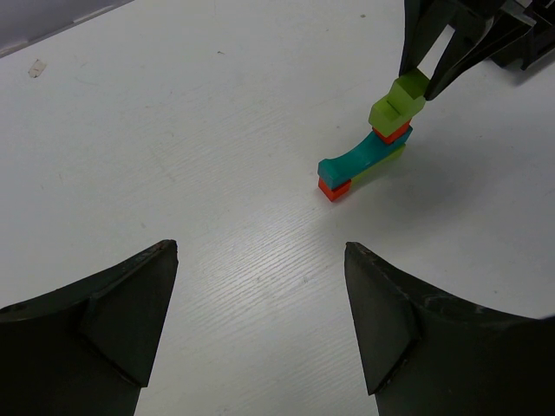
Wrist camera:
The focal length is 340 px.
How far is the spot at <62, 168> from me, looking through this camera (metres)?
0.419 metres.
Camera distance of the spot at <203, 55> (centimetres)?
Around 46.6 centimetres.
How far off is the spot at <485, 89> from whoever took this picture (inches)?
It's 16.3 inches away.
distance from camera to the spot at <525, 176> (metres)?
About 0.372 metres from the camera.
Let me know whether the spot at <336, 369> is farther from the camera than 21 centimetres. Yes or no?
Yes.
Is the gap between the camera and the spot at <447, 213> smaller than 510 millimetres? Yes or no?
Yes.
